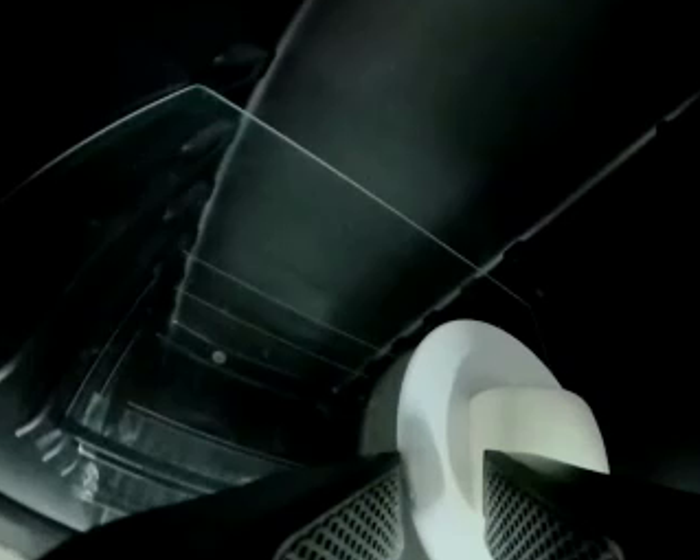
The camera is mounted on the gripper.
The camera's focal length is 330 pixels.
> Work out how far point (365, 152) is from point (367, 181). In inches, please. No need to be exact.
1
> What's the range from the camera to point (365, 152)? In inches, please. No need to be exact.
11
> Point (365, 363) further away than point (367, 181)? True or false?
True.
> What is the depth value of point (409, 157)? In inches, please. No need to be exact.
11
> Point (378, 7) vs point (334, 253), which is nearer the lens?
point (378, 7)
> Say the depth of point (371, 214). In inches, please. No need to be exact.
12
